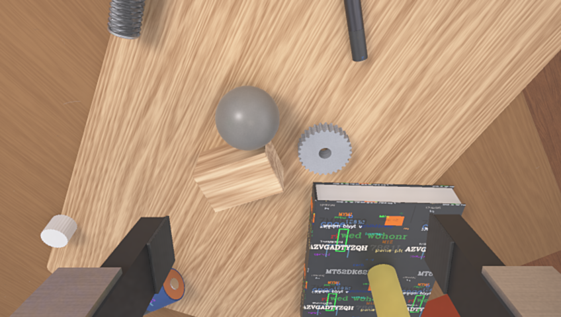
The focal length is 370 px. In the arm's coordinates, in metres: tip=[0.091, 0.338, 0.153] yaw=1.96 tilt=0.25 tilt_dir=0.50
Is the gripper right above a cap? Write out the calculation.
Cap: pixel (59, 231)
Going straight down, the gripper lands at: (289, 92)
Offset right in the image ≈ -0.204 m
Offset up in the image ≈ -0.115 m
Image right, in the arm's axes = (cos(yaw), sin(yaw)) = (cos(1.96), sin(1.96)) = (-0.379, 0.925)
Image up, in the arm's axes = (-sin(yaw), cos(yaw)) = (-0.925, -0.379)
Move = offset right · image right + offset up · image up = -0.204 · (-0.379, 0.925) + (-0.115) · (-0.925, -0.379) = (0.184, -0.145) m
Goal = tip + move = (0.091, 0.338) + (0.184, -0.145) = (0.275, 0.193) m
Distance to move = √(0.184² + (-0.145)²) = 0.234 m
Lined up (within 0.02 m)? 0.234 ≥ 0.02, so no
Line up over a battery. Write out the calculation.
Battery: pixel (356, 30)
Going straight down, the gripper lands at: (289, 92)
Offset right in the image ≈ 0.043 m
Offset up in the image ≈ 0.046 m
Image right, in the arm's axes = (cos(yaw), sin(yaw)) = (cos(1.96), sin(1.96)) = (-0.379, 0.925)
Image up, in the arm's axes = (-sin(yaw), cos(yaw)) = (-0.925, -0.379)
Move = offset right · image right + offset up · image up = 0.043 · (-0.379, 0.925) + 0.046 · (-0.925, -0.379) = (-0.059, 0.022) m
Goal = tip + move = (0.091, 0.338) + (-0.059, 0.022) = (0.032, 0.360) m
Distance to move = √((-0.059)² + 0.022²) = 0.063 m
Lined up before moving (within 0.02 m)? 0.063 ≥ 0.02, so no
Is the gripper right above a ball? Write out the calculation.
Ball: pixel (247, 117)
Going straight down, the gripper lands at: (289, 92)
Offset right in the image ≈ -0.028 m
Offset up in the image ≈ 0.002 m
Image right, in the arm's axes = (cos(yaw), sin(yaw)) = (cos(1.96), sin(1.96)) = (-0.379, 0.925)
Image up, in the arm's axes = (-sin(yaw), cos(yaw)) = (-0.925, -0.379)
Move = offset right · image right + offset up · image up = -0.028 · (-0.379, 0.925) + 0.002 · (-0.925, -0.379) = (0.009, -0.027) m
Goal = tip + move = (0.091, 0.338) + (0.009, -0.027) = (0.100, 0.311) m
Distance to move = √(0.009² + (-0.027)²) = 0.028 m
Lined up (within 0.02 m)? 0.028 ≥ 0.02, so no
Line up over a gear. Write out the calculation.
Gear: pixel (328, 156)
Going straight down, the gripper lands at: (289, 92)
Offset right in the image ≈ 0.029 m
Offset up in the image ≈ -0.050 m
Image right, in the arm's axes = (cos(yaw), sin(yaw)) = (cos(1.96), sin(1.96)) = (-0.379, 0.925)
Image up, in the arm's axes = (-sin(yaw), cos(yaw)) = (-0.925, -0.379)
Move = offset right · image right + offset up · image up = 0.029 · (-0.379, 0.925) + (-0.050) · (-0.925, -0.379) = (0.035, 0.046) m
Goal = tip + move = (0.091, 0.338) + (0.035, 0.046) = (0.126, 0.384) m
Distance to move = √(0.035² + 0.046²) = 0.058 m
Lined up before moving (within 0.02 m)? 0.058 ≥ 0.02, so no
